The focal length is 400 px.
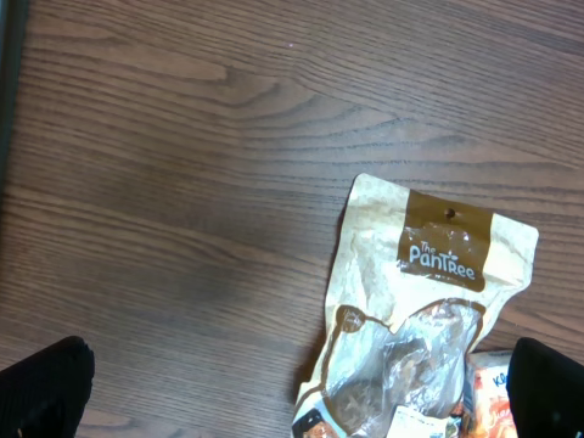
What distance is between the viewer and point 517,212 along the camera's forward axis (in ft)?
1.017

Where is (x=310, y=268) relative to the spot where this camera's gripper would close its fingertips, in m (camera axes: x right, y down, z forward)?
(0.015, 0.004, 0.212)

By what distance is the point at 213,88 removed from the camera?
0.287m

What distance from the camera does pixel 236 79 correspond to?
28.7 cm

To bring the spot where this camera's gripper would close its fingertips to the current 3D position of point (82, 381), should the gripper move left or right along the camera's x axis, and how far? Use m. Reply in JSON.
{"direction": "left", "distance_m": 0.048}

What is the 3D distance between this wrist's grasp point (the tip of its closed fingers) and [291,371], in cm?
24.0

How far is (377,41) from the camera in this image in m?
0.289

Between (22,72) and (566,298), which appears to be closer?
(22,72)

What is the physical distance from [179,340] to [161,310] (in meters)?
0.027

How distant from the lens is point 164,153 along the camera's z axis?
0.291 m

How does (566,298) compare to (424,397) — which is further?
(566,298)

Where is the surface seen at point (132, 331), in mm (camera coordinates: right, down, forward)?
(-124, 87, 307)

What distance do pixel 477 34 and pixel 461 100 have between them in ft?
0.161

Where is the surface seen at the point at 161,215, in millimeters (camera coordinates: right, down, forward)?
(-98, -2, 296)

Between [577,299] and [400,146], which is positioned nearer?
[400,146]

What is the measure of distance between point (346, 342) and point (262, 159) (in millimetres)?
152

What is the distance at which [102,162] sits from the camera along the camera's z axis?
0.950ft

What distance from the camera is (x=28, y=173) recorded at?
0.943 ft

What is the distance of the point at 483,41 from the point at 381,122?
0.097 meters

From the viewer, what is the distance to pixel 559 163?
1.007 ft

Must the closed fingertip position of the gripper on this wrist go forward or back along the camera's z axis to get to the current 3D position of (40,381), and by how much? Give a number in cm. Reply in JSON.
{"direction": "back", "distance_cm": 2.0}

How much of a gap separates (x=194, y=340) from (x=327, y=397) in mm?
113

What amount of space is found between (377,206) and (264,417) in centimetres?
19.5

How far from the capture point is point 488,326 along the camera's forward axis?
0.310 meters

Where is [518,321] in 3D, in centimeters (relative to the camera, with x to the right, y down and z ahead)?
(18.8, 8.5, 32.2)
